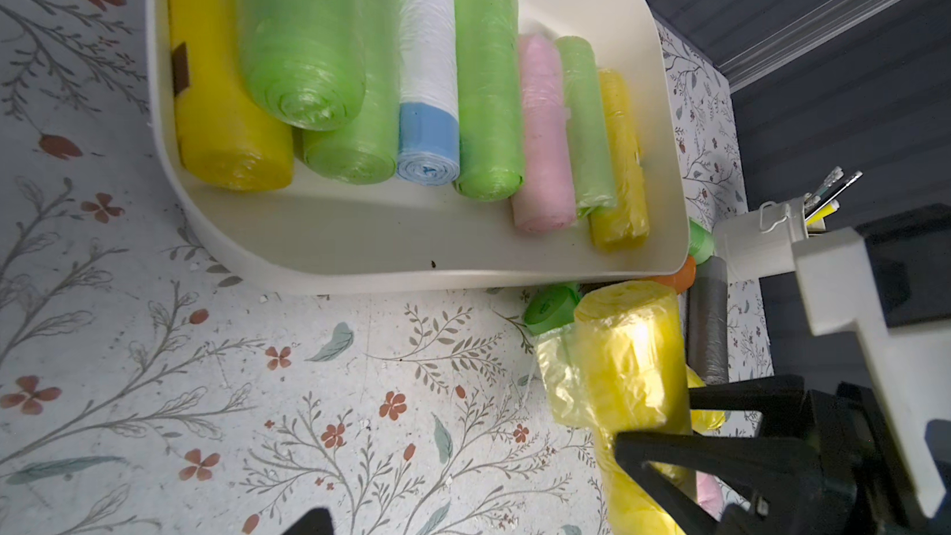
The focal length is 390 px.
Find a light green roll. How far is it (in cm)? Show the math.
Location: (485, 2)
Edges: (458, 81), (519, 81)
Span in pixels = 519 − 458 = 61 px
Physical span ≈ 4.3 cm
Distance from the camera = focal length × physical span / span in pixels = 390 × 4.3 / 61 = 27.5 cm
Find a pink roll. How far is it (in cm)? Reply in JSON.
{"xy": [543, 204], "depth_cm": 29.1}
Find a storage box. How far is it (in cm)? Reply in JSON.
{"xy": [320, 238], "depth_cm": 22.3}
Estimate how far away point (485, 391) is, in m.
0.284
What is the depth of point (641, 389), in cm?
16.9
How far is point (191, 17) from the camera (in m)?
0.167
